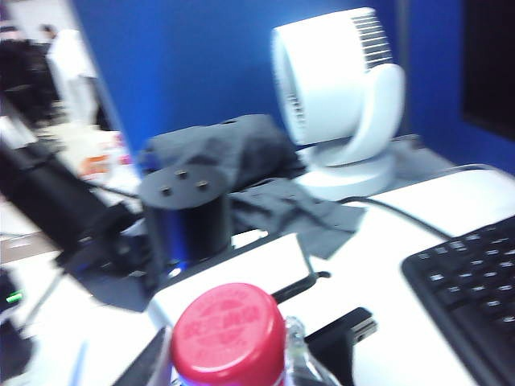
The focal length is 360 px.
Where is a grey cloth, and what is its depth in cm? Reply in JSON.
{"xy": [276, 205], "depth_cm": 48.7}
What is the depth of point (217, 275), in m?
0.163
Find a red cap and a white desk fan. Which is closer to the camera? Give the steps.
Red cap: pixel (228, 338), depth: about 9.2 cm
White desk fan: pixel (340, 84), depth: about 49.8 cm
Compare the depths: 9.2 < 49.8
Closer to the camera: red cap
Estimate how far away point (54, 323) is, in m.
0.412
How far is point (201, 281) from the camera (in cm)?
16.2
